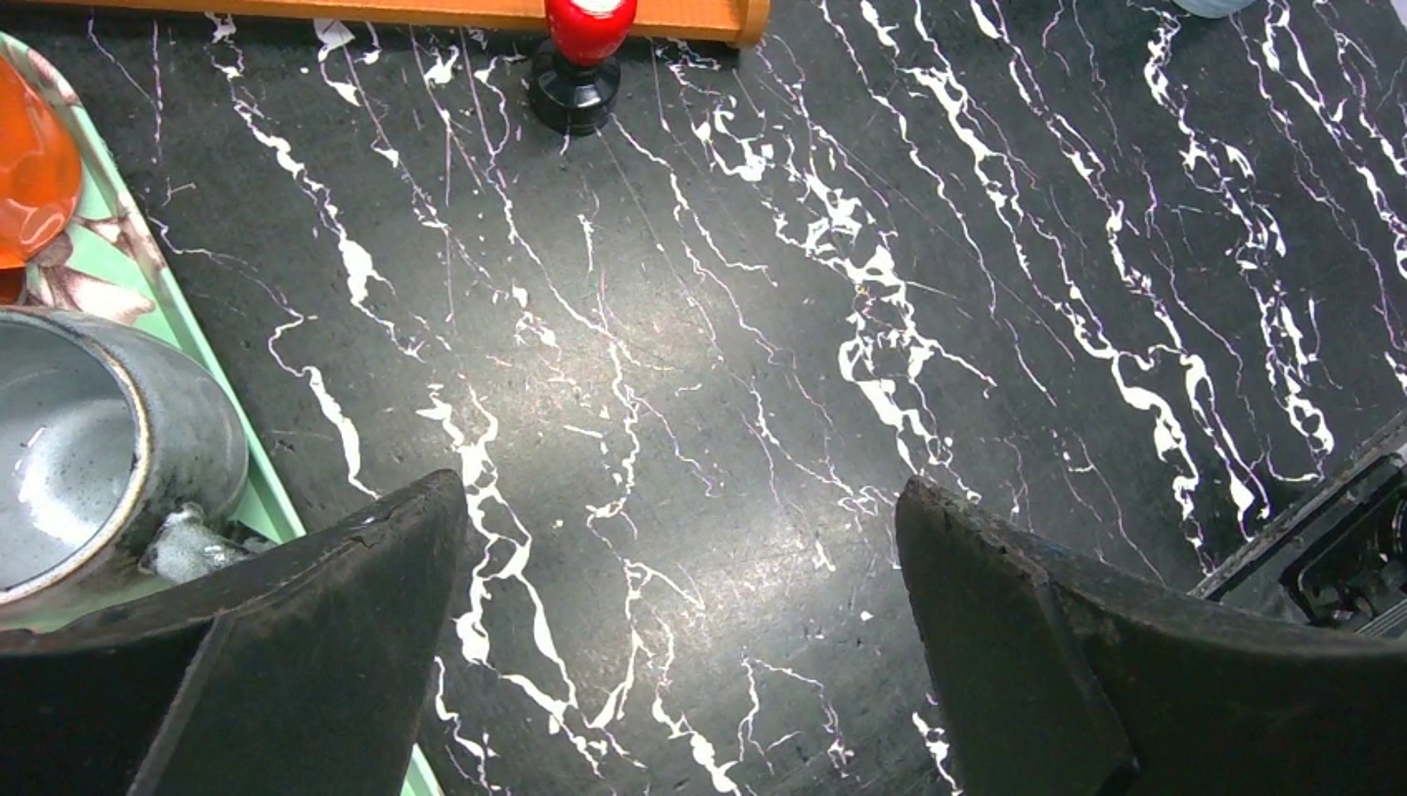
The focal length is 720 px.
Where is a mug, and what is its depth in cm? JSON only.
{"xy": [90, 423], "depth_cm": 25.8}
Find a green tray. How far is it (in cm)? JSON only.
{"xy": [100, 272], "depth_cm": 27.2}
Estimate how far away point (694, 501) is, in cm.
32.6
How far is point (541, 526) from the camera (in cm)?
30.7
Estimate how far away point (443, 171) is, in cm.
31.7
